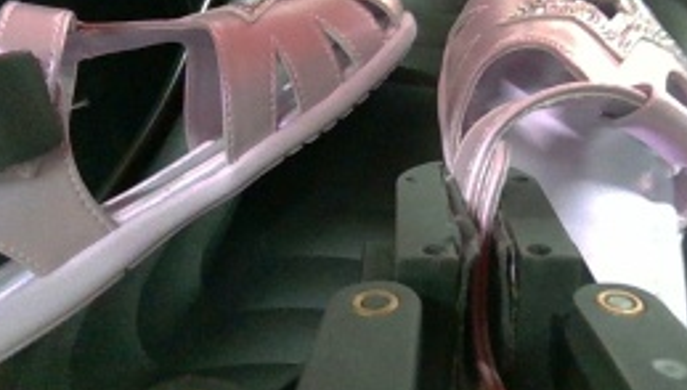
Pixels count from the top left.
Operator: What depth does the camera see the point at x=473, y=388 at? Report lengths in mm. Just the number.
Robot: 84
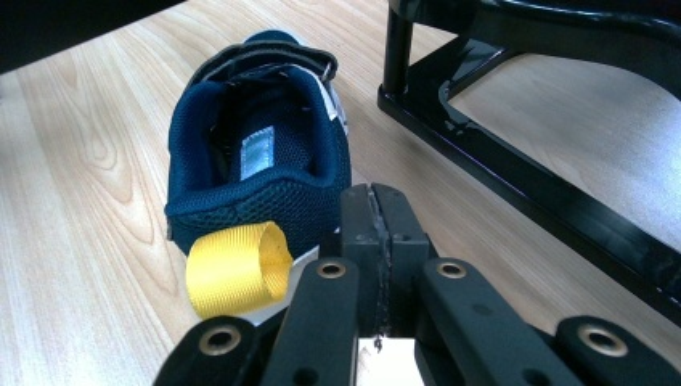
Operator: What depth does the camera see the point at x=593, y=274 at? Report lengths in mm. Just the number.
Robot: 182
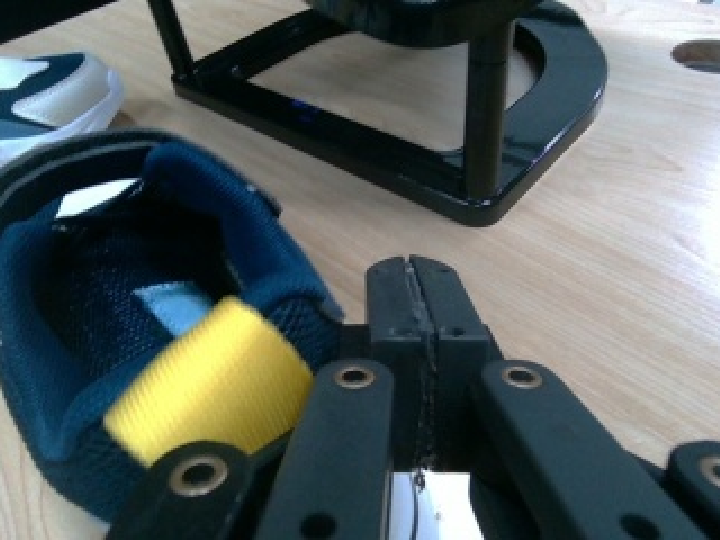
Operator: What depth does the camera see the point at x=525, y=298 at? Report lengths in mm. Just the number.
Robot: 200
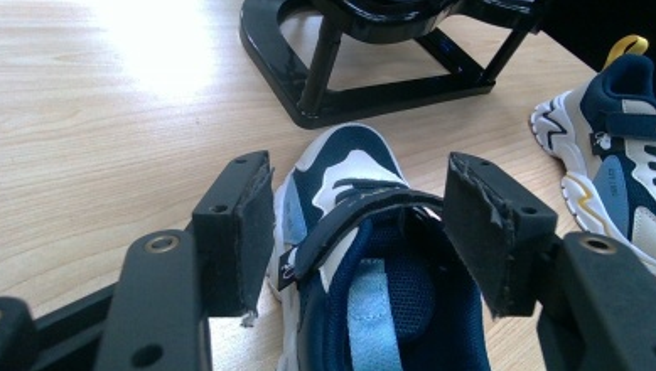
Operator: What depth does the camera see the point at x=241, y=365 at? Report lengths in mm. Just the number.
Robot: 183
